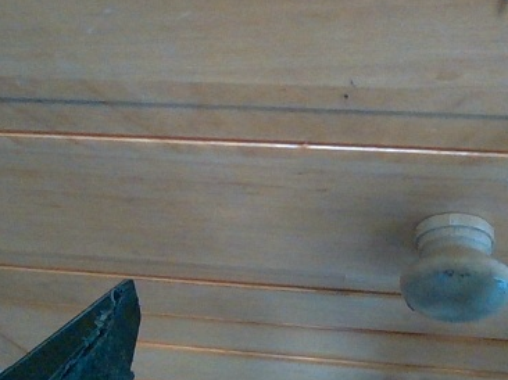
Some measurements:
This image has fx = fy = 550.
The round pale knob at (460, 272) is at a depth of 120 mm.
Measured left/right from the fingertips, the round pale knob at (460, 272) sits 25 mm right.
